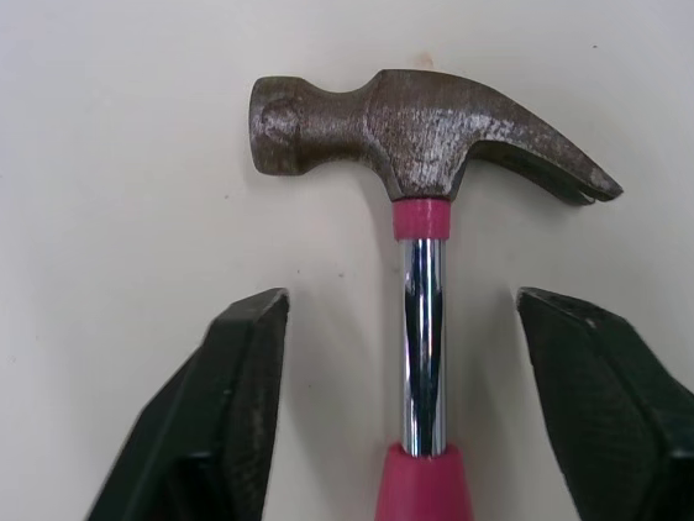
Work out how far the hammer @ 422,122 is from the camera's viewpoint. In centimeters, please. 9.9 centimeters
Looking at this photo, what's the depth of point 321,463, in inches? 4.3 inches
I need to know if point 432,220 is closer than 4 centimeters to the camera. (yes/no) No
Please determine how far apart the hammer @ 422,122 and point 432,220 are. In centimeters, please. 2.0 centimeters
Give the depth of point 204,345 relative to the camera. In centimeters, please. 7.5 centimeters
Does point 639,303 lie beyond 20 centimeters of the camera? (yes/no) No
